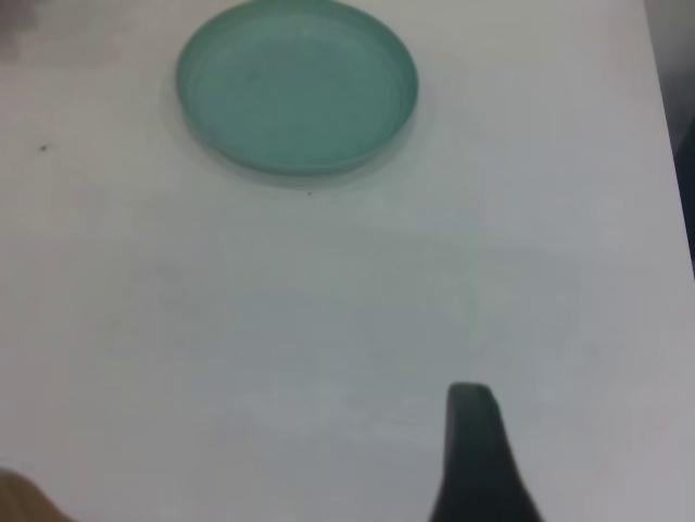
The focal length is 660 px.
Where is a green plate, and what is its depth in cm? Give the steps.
Position in the image: (298, 85)
Opposite edges: (177, 88), (417, 88)
Apparent span = 417 - 177 = 240 px
True span ~ 20.3 cm
Distance = focal length * true span / apparent span = 660 * 20.3 / 240 = 55.8 cm
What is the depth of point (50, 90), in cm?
56.2
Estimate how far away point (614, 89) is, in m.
0.611
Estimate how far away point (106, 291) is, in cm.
47.1
